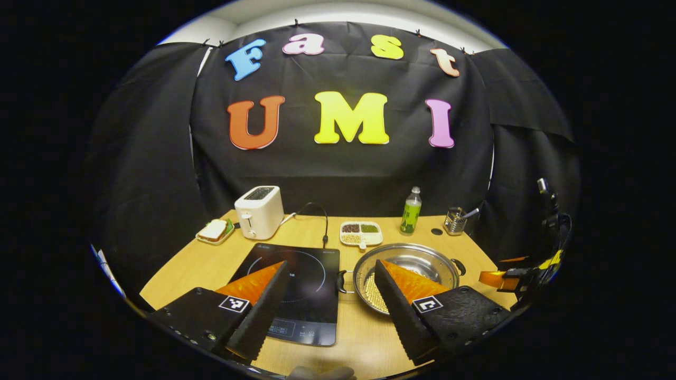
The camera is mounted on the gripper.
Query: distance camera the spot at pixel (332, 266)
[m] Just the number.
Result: 0.398
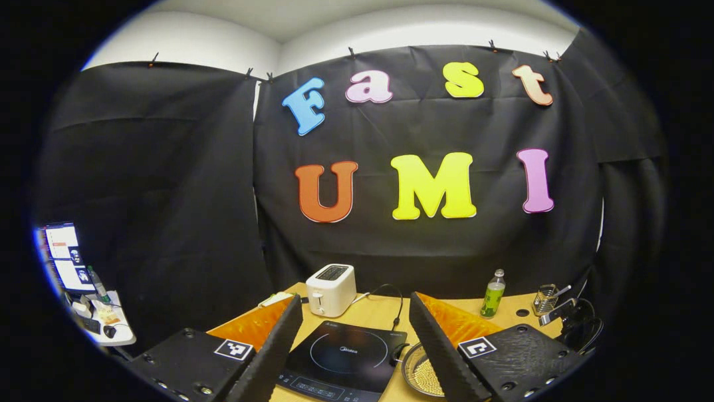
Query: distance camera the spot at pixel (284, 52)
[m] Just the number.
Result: 1.351
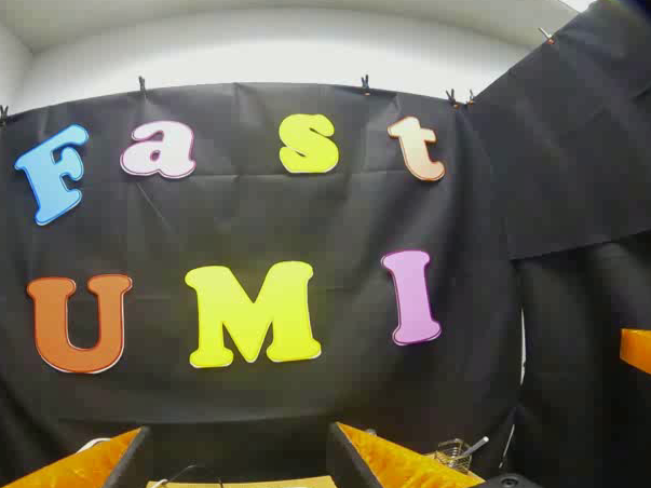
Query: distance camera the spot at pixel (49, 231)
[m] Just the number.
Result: 0.745
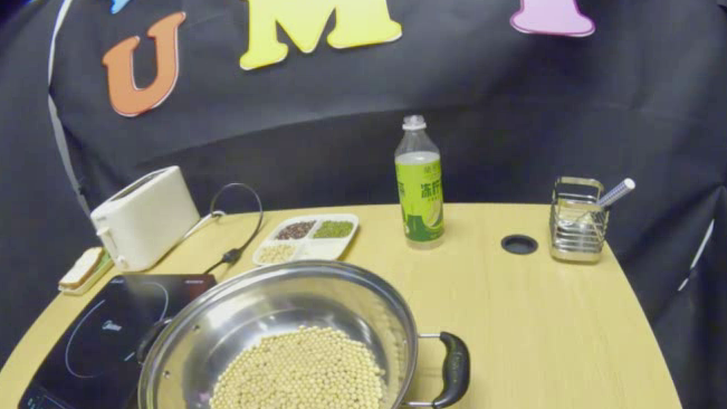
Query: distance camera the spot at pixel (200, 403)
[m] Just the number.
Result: 0.282
